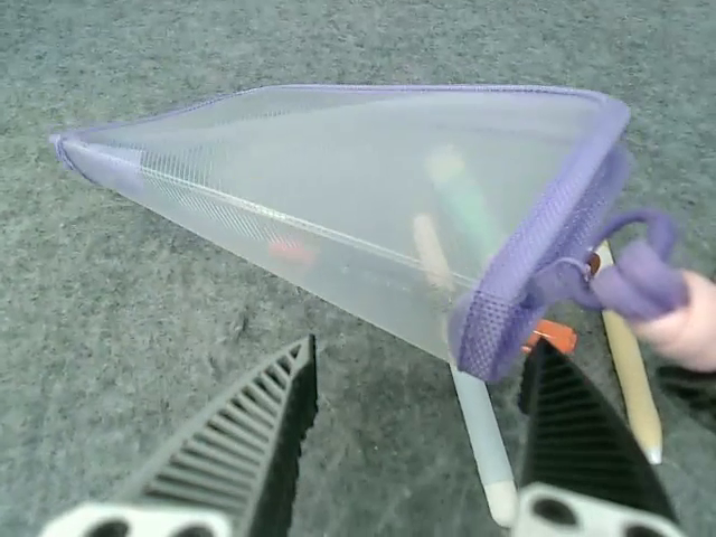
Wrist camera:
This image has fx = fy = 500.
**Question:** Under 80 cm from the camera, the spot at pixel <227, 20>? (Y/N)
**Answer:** Y.

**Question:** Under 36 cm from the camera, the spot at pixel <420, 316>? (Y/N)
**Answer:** Y.

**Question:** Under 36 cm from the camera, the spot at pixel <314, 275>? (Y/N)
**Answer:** Y.

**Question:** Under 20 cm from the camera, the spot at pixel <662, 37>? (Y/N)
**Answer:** N.

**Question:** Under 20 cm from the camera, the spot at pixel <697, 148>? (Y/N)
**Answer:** N.

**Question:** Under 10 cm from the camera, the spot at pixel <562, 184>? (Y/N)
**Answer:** N.

